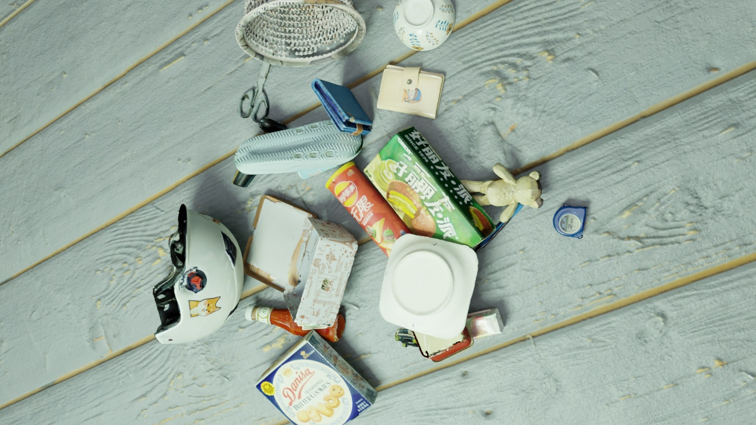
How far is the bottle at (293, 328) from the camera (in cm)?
109.4
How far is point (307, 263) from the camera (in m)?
1.00
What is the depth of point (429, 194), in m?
0.94
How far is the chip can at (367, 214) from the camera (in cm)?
101.9
